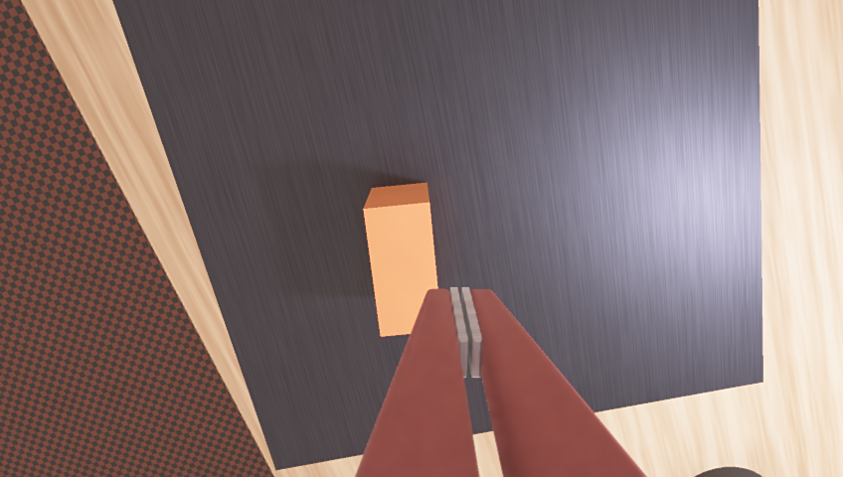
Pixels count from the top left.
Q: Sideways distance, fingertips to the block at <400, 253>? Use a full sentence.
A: To line the gripper up with the block at <400, 253>, it needs to move 2.1 cm to the left.
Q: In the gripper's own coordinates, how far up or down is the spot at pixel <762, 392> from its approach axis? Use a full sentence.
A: In the wrist view, the vertical jog that puts the tool tip in line with the spot at pixel <762, 392> is 17.1 cm down.
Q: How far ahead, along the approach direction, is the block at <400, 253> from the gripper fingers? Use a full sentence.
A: The forward distance from the fingertips along the gripper's axis to the block at <400, 253> is 16.6 cm.
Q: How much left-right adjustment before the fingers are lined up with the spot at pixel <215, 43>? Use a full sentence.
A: In the left-right direction, the spot at pixel <215, 43> is displaced from the claw by 13.5 cm to the left.
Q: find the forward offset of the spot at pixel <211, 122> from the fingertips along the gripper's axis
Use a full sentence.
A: In the pointing direction, the distance still to close between the jaws and the spot at pixel <211, 122> is 22.3 cm.
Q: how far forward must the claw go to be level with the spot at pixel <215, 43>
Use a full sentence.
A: The forward offset of the spot at pixel <215, 43> from the gripper's fingertips along the gripper's axis is 22.2 cm.
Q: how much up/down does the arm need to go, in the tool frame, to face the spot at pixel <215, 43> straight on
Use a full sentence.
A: The TCP, moving up or down in the tool frame to center on the spot at pixel <215, 43>, needs to go 7.8 cm up.
